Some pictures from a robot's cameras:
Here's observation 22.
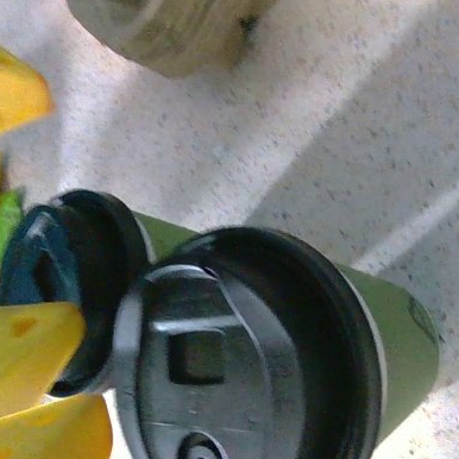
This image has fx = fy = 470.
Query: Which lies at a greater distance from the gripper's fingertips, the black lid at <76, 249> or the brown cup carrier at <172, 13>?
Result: brown cup carrier
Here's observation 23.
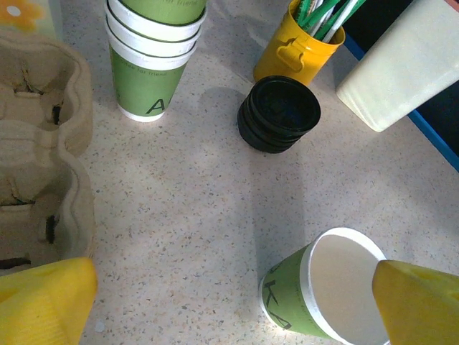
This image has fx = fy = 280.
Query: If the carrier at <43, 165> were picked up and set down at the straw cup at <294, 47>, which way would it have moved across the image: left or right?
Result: right
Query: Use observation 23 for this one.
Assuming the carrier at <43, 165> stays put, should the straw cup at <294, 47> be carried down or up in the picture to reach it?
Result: down
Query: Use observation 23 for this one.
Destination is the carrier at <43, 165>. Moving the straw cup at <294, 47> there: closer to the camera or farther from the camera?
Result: closer
